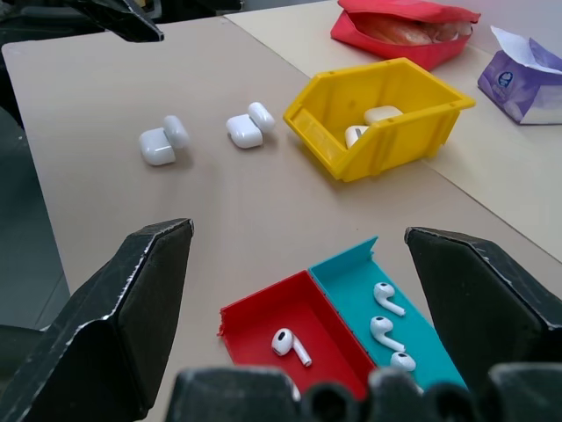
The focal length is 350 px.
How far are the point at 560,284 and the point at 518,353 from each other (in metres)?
0.32

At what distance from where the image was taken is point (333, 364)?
239 mm

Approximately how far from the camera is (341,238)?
1.051 feet

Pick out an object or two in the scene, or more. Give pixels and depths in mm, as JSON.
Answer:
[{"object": "nearer-to-bin open case", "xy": [249, 124], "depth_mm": 406}]

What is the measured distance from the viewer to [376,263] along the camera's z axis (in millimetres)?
301

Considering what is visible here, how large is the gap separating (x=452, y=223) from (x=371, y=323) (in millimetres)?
152

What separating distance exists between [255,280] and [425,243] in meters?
0.21

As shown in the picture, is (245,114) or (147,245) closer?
(147,245)

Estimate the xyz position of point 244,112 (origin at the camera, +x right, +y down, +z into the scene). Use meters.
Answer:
(-0.042, -0.130, 0.457)

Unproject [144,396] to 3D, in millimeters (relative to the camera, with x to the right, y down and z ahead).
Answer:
(-25, 35, 64)

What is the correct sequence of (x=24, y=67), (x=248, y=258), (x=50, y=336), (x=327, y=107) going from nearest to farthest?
(x=50, y=336)
(x=248, y=258)
(x=327, y=107)
(x=24, y=67)

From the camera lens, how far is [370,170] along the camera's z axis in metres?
0.37

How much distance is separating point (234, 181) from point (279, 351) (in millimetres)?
185

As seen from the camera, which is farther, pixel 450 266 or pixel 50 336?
pixel 450 266

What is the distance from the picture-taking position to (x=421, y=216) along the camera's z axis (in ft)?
1.14

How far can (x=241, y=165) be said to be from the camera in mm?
384

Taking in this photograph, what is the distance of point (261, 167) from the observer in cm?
38.4

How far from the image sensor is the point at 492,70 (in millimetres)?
524
